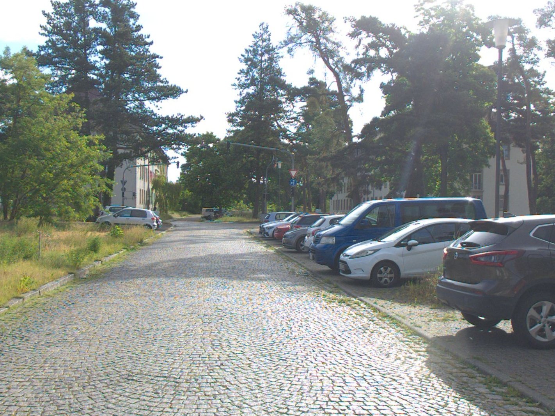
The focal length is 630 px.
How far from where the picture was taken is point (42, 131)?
37134mm

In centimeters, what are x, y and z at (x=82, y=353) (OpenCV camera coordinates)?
(-212, 151, 675)

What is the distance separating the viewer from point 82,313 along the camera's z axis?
940 cm

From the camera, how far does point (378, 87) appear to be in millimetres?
39876

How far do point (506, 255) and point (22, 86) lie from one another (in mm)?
32564

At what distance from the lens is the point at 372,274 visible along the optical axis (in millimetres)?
14184

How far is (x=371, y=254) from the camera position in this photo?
1420cm

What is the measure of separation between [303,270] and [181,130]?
4289 centimetres

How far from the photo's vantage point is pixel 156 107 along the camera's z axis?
61302 mm

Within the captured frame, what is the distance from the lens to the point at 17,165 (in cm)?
3635

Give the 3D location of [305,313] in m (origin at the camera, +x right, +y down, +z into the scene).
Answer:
(0.43, 1.54, 9.66)

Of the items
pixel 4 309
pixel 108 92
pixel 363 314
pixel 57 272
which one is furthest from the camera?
pixel 108 92

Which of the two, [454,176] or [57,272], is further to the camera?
[454,176]

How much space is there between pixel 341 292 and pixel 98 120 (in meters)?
45.1

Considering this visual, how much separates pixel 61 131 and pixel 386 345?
32817 millimetres

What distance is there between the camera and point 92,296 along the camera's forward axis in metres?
11.3

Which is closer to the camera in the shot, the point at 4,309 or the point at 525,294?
the point at 525,294

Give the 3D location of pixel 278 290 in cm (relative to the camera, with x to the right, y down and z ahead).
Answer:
(2, 160, 1288)

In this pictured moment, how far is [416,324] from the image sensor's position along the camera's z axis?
9373 millimetres

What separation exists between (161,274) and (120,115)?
140ft

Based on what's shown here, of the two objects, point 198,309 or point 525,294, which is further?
point 198,309

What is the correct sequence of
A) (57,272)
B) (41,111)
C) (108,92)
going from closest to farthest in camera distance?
(57,272) < (41,111) < (108,92)

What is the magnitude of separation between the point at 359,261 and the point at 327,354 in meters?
7.54
